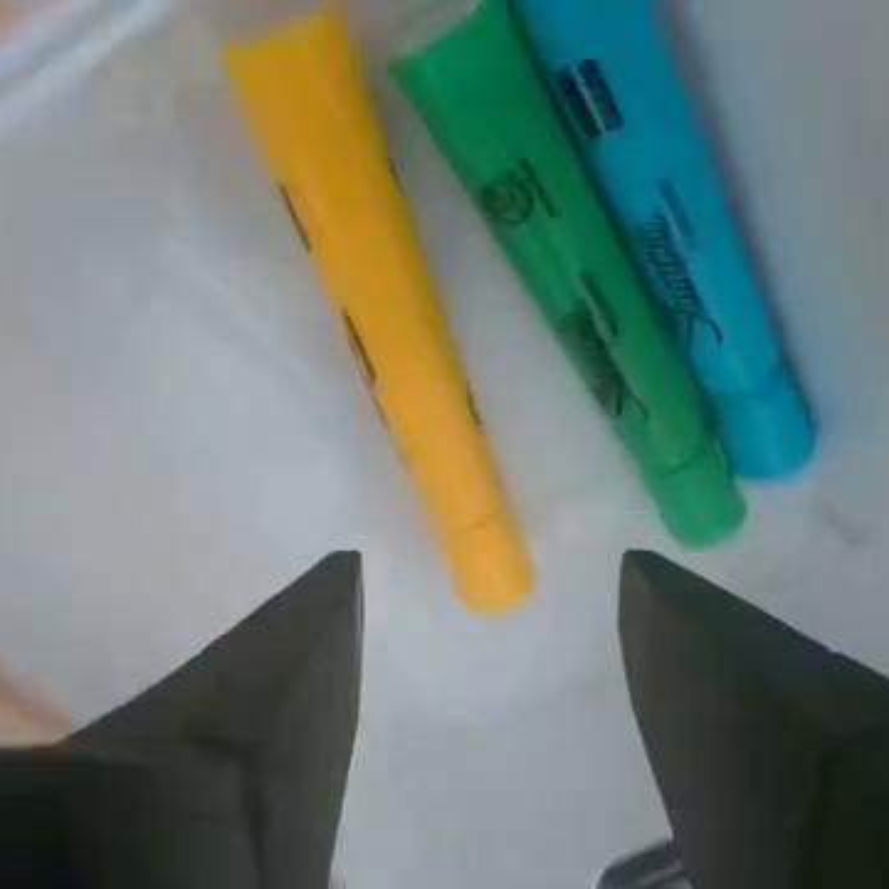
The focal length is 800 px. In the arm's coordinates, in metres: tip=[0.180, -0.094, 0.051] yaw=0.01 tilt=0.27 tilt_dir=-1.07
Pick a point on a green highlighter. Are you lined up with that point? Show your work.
Green highlighter: at (564, 287)
Going straight down, the gripper lands at: (449, 418)
Gap right in the picture ≈ 0.019 m
Gap up in the picture ≈ 0.024 m
Picture right, in the arm's axes = (cos(yaw), sin(yaw)) = (cos(0.01), sin(0.01)) = (1.000, 0.010)
Picture up, in the arm's axes = (-sin(yaw), cos(yaw)) = (-0.010, 1.000)
Move = gap right × picture right + gap up × picture up = 0.019 × (1.000, 0.010) + 0.024 × (-0.010, 1.000) = (0.019, 0.024) m
New position = tip + move = (0.180, -0.094) + (0.019, 0.024) = (0.199, -0.070) m
Length of the move = √(0.019² + 0.024²) = 0.031 m
Lined up (within 0.02 m)? 0.031 ≥ 0.02, so no
